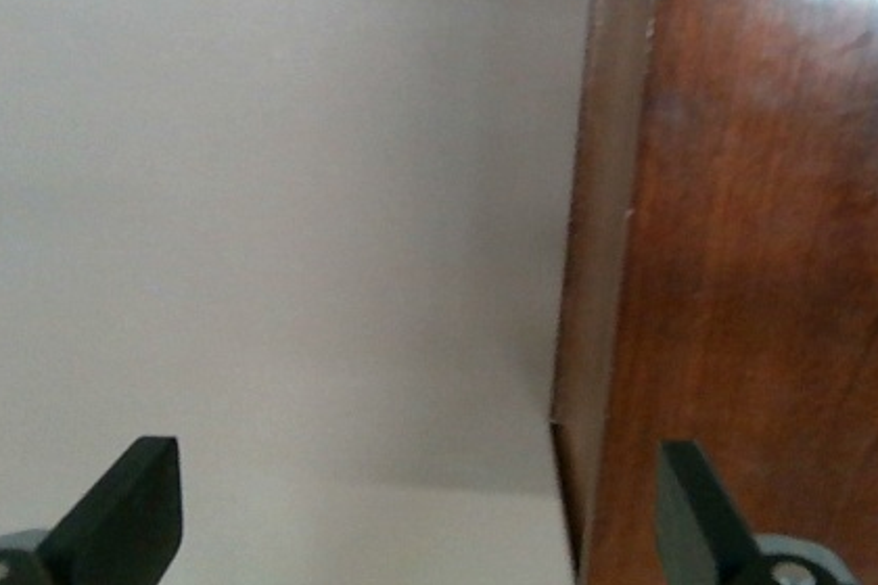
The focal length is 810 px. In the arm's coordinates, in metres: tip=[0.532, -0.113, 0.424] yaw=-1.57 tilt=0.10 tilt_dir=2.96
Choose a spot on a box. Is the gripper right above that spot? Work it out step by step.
Box: at (860, 295)
Where the gripper would land: (464, 151)
Offset right in the picture ≈ 0.193 m
Offset up in the picture ≈ -0.039 m
Picture right, in the arm's axes = (cos(yaw), sin(yaw)) = (cos(-1.57), sin(-1.57)) = (0.001, -1.000)
Picture up, in the arm's axes = (-sin(yaw), cos(yaw)) = (1.000, 0.001)
Move = offset right * picture right + offset up * picture up = 0.193 * (0.001, -1.000) + (-0.039) * (1.000, 0.001) = (-0.039, -0.193) m
New position = tip + move = (0.532, -0.113) + (-0.039, -0.193) = (0.493, -0.306) m
Distance to move = sqrt((-0.039)^2 + (-0.193)^2) = 0.197 m
Lined up (within 0.02 m)? 0.197 >= 0.02, so no
